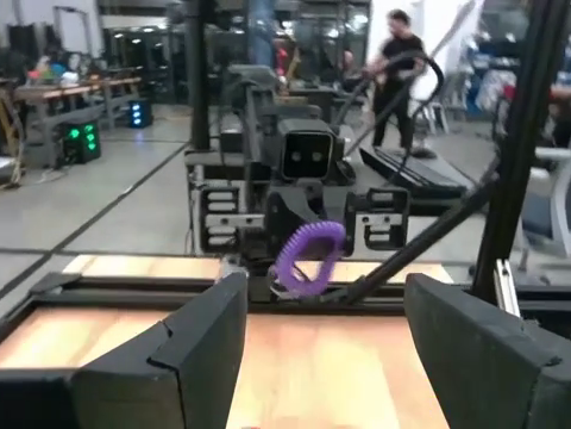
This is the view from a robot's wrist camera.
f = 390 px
Question: From where this photo was taken, how far away is the surface at (327, 66)?
(a) 4.8 m (b) 2.6 m
Answer: a

Question: From where this photo was taken, how far away is the surface at (127, 154)?
(a) 0.6 m (b) 2.4 m (c) 1.2 m (d) 4.9 m
Answer: d

Question: From where this photo was taken, how far away is the surface at (535, 228)?
(a) 1.7 m (b) 7.3 m (c) 2.8 m (d) 4.5 m
Answer: a

Question: From where this photo was taken, how far away is the surface at (407, 193)?
(a) 0.4 m (b) 0.2 m
Answer: a

Question: From where this photo was taken, how far away is the surface at (55, 240)?
(a) 9.8 m (b) 2.7 m (c) 5.2 m
Answer: b

